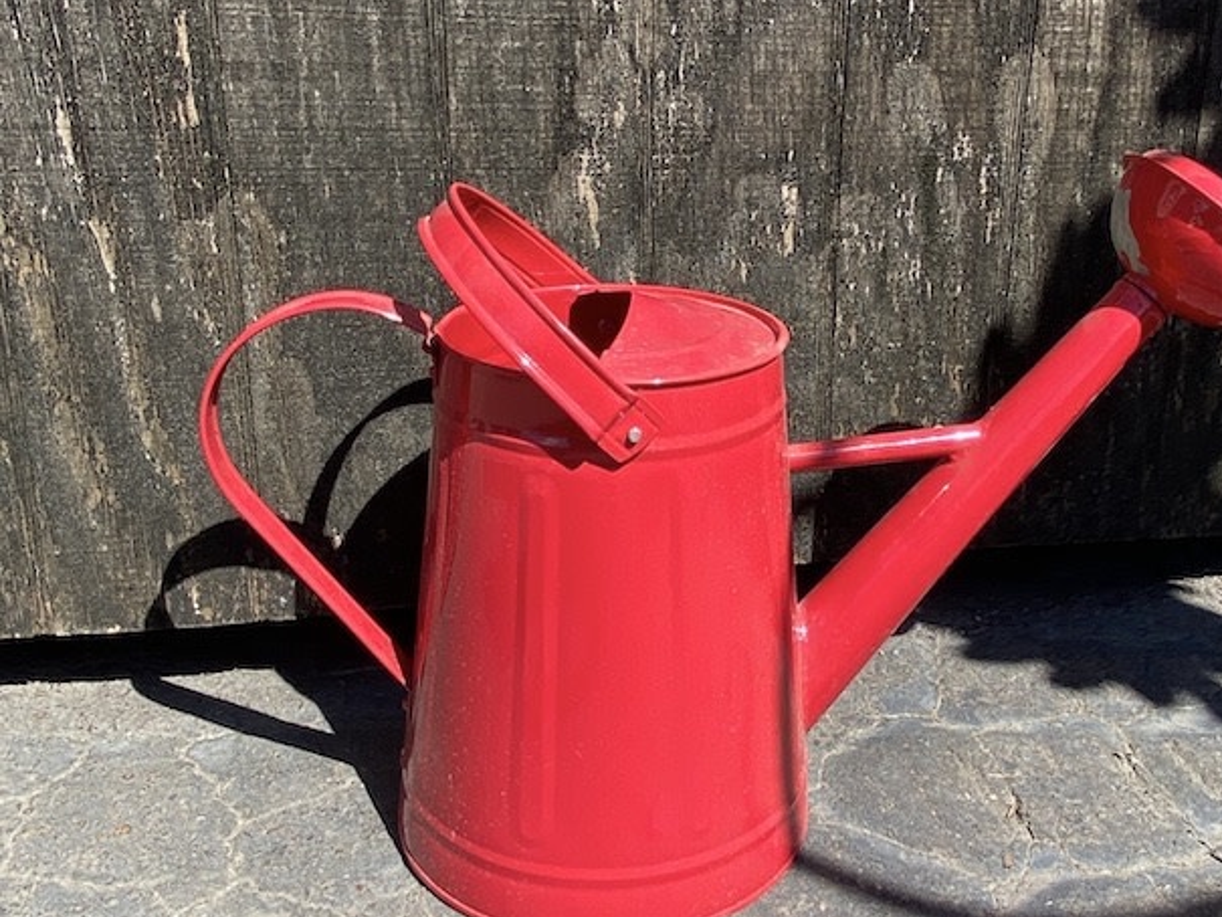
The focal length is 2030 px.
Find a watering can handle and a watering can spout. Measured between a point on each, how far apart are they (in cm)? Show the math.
Watering can handle: at (259, 503), depth ≈ 88.7 cm
Watering can spout: at (998, 451), depth ≈ 90.6 cm
Offset in the image plane ≈ 32.6 cm
Depth offset = 90.6 - 88.7 = 1.9 cm
Straight-line distance = √(offset in the image plane² + depth offset²) = √(32.6² + 1.9²) = 32.7 cm
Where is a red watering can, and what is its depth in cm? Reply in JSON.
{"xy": [677, 556], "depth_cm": 83.6}
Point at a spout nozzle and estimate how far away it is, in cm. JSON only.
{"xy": [1204, 245], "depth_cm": 89.4}
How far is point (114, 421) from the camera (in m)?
1.004
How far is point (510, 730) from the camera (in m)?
0.852
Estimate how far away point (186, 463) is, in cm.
101.8
